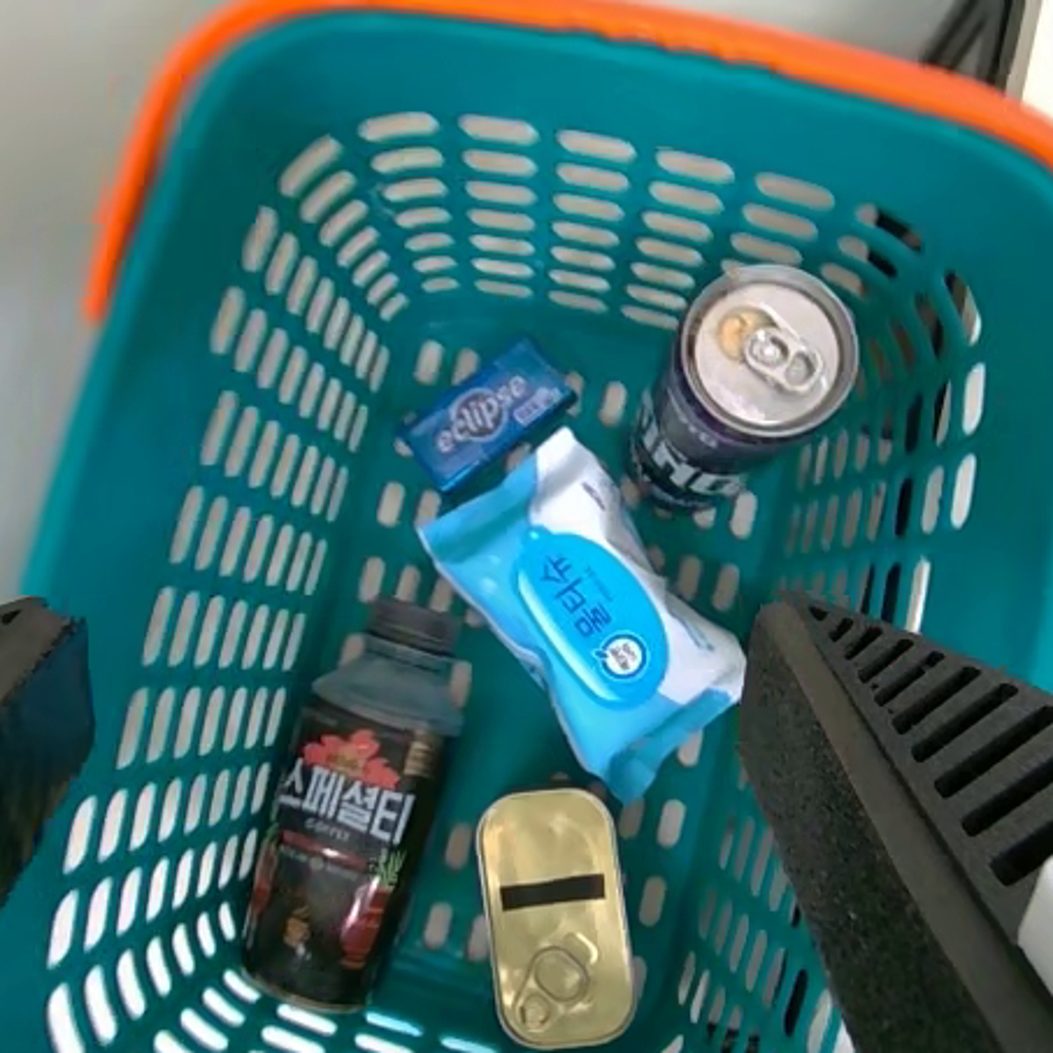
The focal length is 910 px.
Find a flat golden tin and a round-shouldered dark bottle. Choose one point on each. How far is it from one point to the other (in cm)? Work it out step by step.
Flat golden tin: at (556, 919), depth: about 36.5 cm
Round-shouldered dark bottle: at (352, 814), depth: about 35.5 cm
Gap in the image plane: about 9.3 cm
Depth gap = 36.5 - 35.5 = 1.0 cm
Total distance = sqrt(gap in the image plane^2 + depth gap^2) = sqrt(9.3^2 + 1.0^2) = 9.4 cm
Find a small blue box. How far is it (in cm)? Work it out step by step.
Position in the image: (486, 417)
Edge pixels: (423, 470), (560, 374)
Size in pixels = sqrt((560 - 423)^2 + (470 - 374)^2) = 167 px
Real size: about 7.6 cm
Distance from the camera = focal length * real size / size in pixels = 910 * 7.6 / 167 = 41.4 cm
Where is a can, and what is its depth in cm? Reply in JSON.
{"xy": [745, 387], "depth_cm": 28.1}
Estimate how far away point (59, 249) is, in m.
0.352
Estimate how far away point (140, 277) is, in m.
0.242
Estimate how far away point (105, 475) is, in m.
0.247
